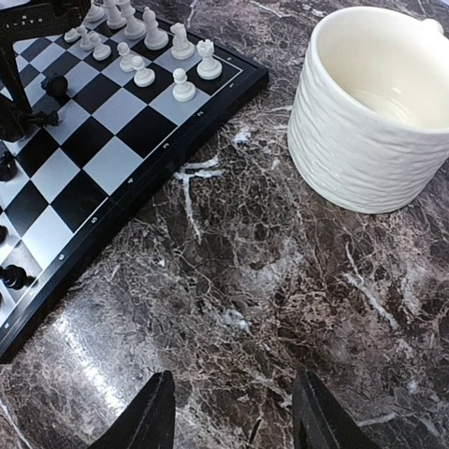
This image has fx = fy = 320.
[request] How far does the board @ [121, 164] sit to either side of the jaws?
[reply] 7.3 cm left.
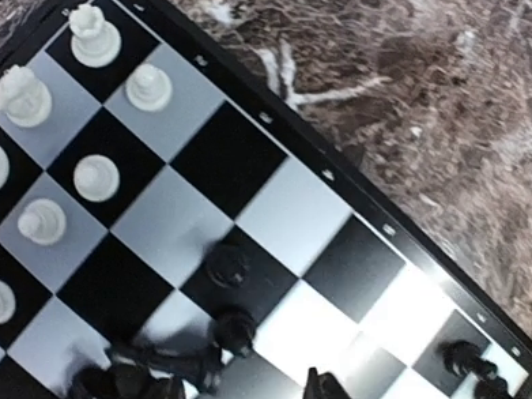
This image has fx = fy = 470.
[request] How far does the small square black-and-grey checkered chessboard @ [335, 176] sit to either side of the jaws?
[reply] 3.5 cm right.
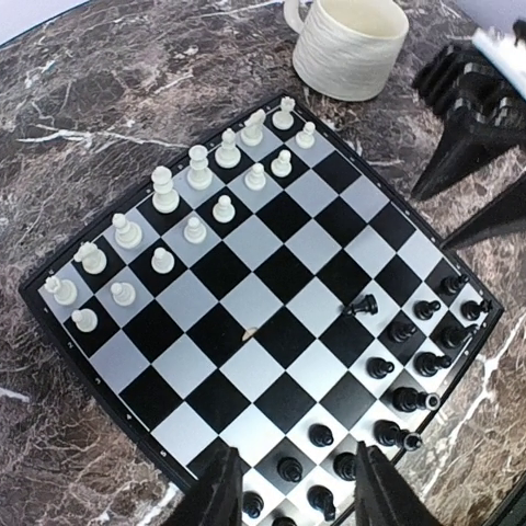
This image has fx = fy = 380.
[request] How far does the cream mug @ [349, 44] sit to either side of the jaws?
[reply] 4.7 cm right.
